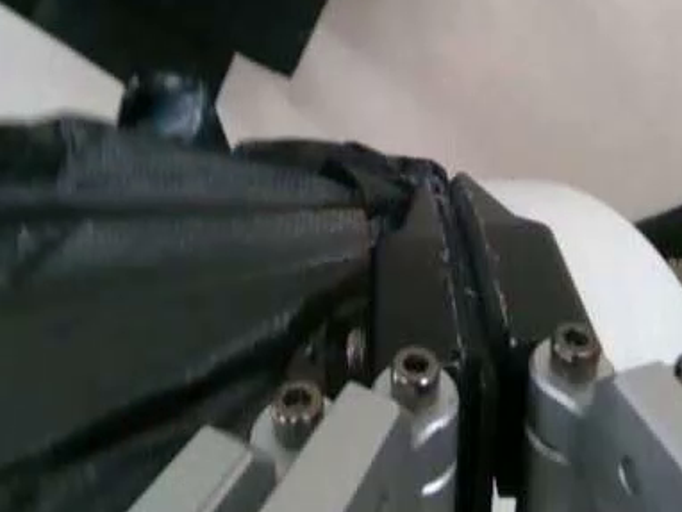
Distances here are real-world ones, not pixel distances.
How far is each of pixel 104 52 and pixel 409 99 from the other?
8.63 inches

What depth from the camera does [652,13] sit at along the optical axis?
365 millimetres

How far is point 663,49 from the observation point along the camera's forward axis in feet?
1.254

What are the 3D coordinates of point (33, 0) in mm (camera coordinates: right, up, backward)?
(-176, 110, -333)

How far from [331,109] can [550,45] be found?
17.5 centimetres

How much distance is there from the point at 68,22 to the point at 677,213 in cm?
49.3

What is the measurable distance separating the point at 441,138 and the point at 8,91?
1.223 feet

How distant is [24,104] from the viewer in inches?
20.21

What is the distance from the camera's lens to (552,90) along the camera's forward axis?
0.423 meters

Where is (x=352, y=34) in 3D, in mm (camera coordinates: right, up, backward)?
(8, 121, -416)

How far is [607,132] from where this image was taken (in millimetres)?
444

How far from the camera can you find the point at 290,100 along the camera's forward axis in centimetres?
47.0

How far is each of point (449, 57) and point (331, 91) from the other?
0.097 m

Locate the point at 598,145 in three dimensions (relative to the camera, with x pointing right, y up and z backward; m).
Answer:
(0.211, 0.068, -0.455)

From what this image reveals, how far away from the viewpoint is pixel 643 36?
0.379m

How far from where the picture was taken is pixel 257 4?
1.044 feet

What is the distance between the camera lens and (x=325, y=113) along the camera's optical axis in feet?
1.552
